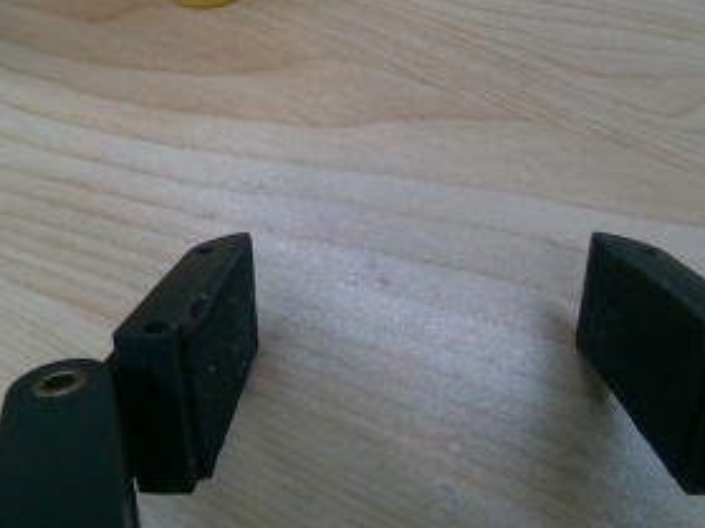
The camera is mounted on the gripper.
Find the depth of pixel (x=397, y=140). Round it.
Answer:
13 cm
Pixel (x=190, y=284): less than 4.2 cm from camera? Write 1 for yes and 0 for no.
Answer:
0
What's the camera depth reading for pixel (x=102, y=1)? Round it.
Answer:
16 cm
